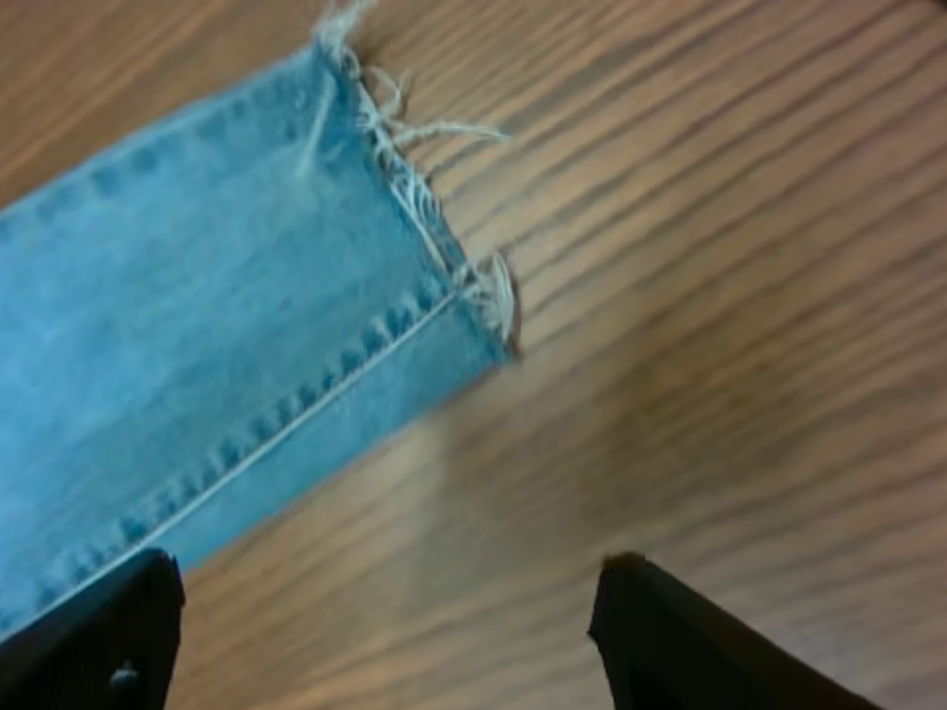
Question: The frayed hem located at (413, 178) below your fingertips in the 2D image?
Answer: No.

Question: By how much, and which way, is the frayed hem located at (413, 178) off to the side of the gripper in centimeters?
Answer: Right by 0.7 cm.

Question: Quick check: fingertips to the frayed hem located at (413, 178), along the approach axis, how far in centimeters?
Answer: ~12.8 cm.

